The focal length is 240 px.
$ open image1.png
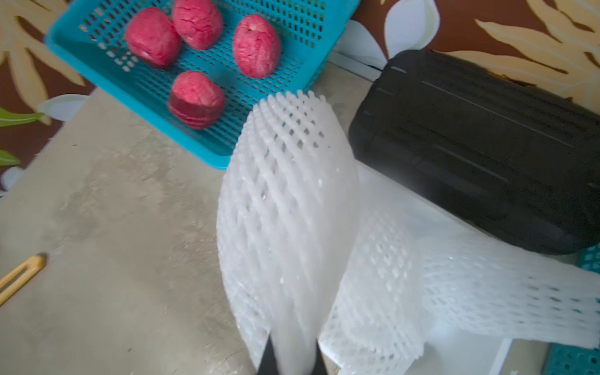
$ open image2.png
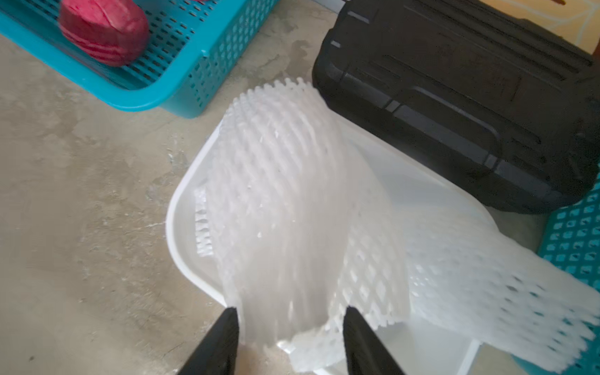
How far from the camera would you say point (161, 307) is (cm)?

23 cm

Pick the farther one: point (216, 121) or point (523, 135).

point (216, 121)

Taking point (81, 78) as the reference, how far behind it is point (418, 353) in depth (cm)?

5 cm

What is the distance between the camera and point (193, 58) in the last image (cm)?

16 cm

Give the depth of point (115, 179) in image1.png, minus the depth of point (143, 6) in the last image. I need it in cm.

8 cm

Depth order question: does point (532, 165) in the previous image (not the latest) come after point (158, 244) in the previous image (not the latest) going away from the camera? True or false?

false

